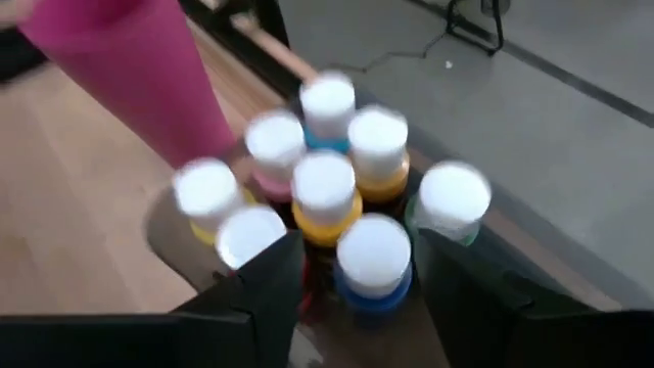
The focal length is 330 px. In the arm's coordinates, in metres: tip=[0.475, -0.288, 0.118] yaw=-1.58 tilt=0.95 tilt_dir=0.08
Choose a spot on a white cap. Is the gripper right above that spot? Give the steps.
White cap: pixel (373, 250)
Spot straight below the gripper: (367, 258)
Error right in the picture ≈ 0.002 m
Error up in the picture ≈ 0.003 m
Picture right, in the arm's axes = (cos(yaw), sin(yaw)) = (cos(-1.58), sin(-1.58)) = (-0.009, -1.000)
Picture up, in the arm's axes = (-sin(yaw), cos(yaw)) = (1.000, -0.009)
Move = error right × picture right + error up × picture up = 0.002 × (-0.009, -1.000) + 0.003 × (1.000, -0.009) = (0.003, -0.002) m
Goal = tip + move = (0.475, -0.288) + (0.003, -0.002) = (0.478, -0.290) m
Length of the move = √(0.003² + (-0.002)²) = 0.004 m
Lined up (within 0.02 m)? 0.004 < 0.02, so yes
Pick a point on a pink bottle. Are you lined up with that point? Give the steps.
Pink bottle: pixel (119, 44)
Spot straight below the gripper: (367, 258)
Error right in the picture ≈ -0.117 m
Error up in the picture ≈ 0.104 m
Picture right, in the arm's axes = (cos(yaw), sin(yaw)) = (cos(-1.58), sin(-1.58)) = (-0.009, -1.000)
Picture up, in the arm's axes = (-sin(yaw), cos(yaw)) = (1.000, -0.009)
Move = error right × picture right + error up × picture up = -0.117 × (-0.009, -1.000) + 0.104 × (1.000, -0.009) = (0.105, 0.116) m
Goal = tip + move = (0.475, -0.288) + (0.105, 0.116) = (0.580, -0.172) m
Length of the move = √(0.105² + 0.116²) = 0.156 m
Lined up (within 0.02 m)? 0.156 ≥ 0.02, so no
